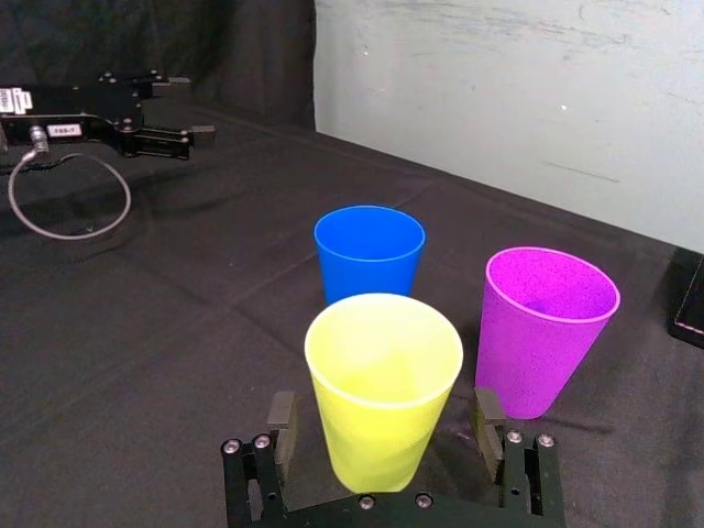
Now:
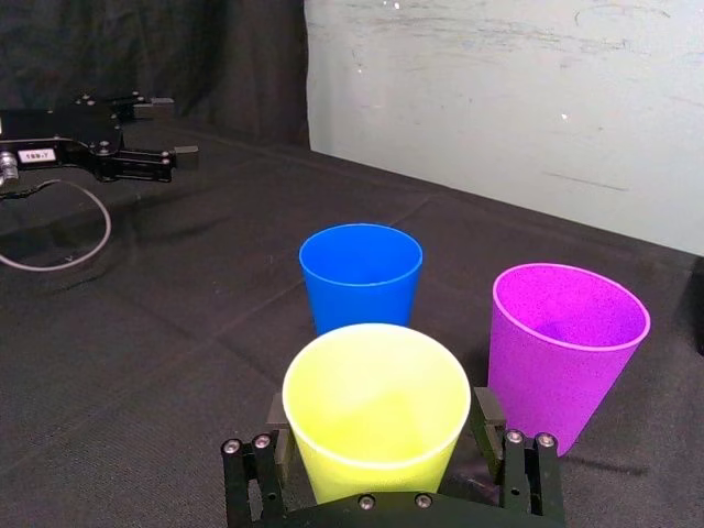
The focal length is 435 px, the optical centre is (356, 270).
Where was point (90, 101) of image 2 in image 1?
[112, 79]
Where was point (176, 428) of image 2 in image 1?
[198, 383]
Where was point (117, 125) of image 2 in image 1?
[138, 104]
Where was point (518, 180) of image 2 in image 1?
[516, 168]
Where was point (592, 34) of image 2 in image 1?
[595, 28]
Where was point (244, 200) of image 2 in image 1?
[253, 179]
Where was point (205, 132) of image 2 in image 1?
[212, 109]
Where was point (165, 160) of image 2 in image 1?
[184, 138]
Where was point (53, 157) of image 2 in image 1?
[79, 132]
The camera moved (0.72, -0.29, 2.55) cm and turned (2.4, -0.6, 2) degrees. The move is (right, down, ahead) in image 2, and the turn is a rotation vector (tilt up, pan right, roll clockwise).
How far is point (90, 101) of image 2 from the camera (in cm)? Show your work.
In image 1: (112, 79)
Lens distortion: small
With the camera's turn undone = (112, 79) rotated by (-2.4, 0.6, -2) degrees = (116, 110)
Disparity in x = 116 - 90 = 26 px
Pixels from centre = 116 - 356 = -240 px
Depth = (focal length * move right - pixels from centre * move ahead) / disparity = (435 * 0.72 - (-240) * 2.55) / 26 = (313.2 - (-612)) / 26 = 925.2 / 26 = 35.6 cm
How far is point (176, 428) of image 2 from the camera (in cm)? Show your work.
In image 1: (198, 383)
Lens distortion: small
With the camera's turn undone = (198, 383) rotated by (-2.4, 0.6, -2) degrees = (206, 408)
Disparity in x = 206 - 176 = 30 px
Pixels from centre = 206 - 356 = -150 px
Depth = (focal length * move right - pixels from centre * move ahead) / disparity = (435 * 0.72 - (-150) * 2.55) / 30 = (313.2 - (-382.5)) / 30 = 695.7 / 30 = 23.2 cm
